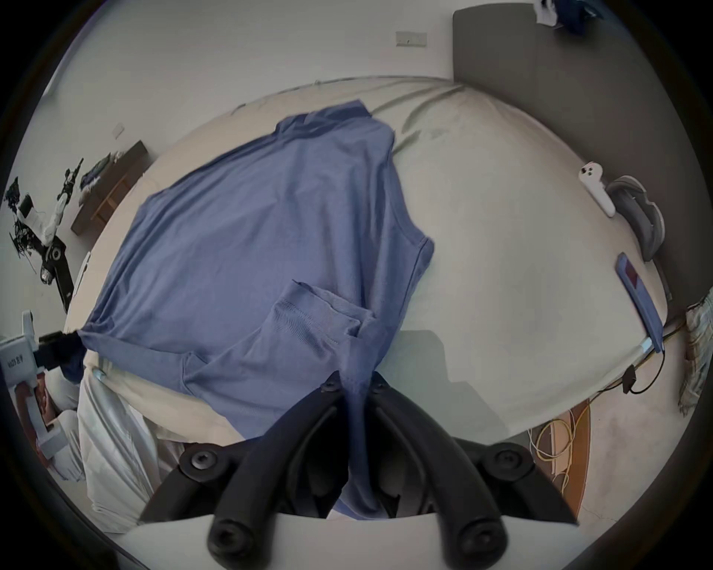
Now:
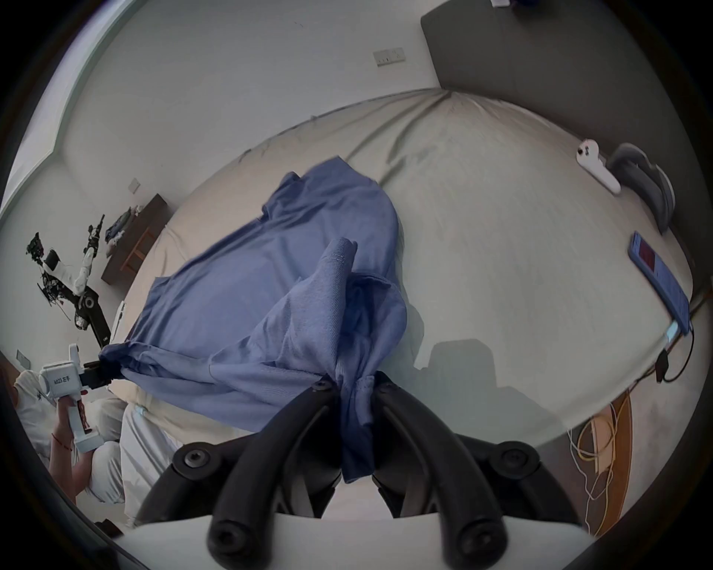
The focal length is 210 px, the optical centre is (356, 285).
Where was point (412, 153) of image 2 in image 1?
[425, 130]
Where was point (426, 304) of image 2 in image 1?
[439, 271]
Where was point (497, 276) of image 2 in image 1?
[505, 257]
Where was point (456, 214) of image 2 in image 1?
[468, 193]
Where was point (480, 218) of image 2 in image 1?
[490, 202]
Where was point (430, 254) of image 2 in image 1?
[443, 224]
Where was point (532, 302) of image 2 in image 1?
[535, 287]
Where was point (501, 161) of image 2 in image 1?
[511, 158]
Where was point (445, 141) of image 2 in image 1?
[458, 127]
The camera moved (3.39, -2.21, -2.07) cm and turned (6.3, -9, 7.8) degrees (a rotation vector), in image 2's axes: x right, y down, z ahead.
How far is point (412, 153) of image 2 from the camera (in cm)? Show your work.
Same point in image 1: (425, 130)
Lens distortion: too large to triangulate
Estimated depth ≈ 34.0 cm
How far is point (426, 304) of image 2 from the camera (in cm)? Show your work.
Same point in image 1: (439, 271)
Lens distortion: small
Corrected for the turn = (439, 271) rotated by (-6.3, 9, -7.8) degrees = (478, 280)
Disparity in x = 478 - 426 = 52 px
Pixels from centre = 478 - 356 = 122 px
Depth = (focal length * move right - pixels from centre * move ahead) / disparity = (210 * 3.39 - 122 * (-2.07)) / 52 = (711.9 - (-252.54)) / 52 = 964.44 / 52 = 18.5 cm
